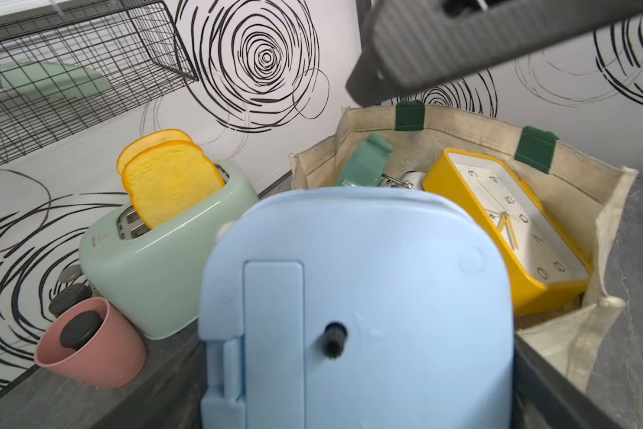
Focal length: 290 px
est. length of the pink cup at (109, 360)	5 inches
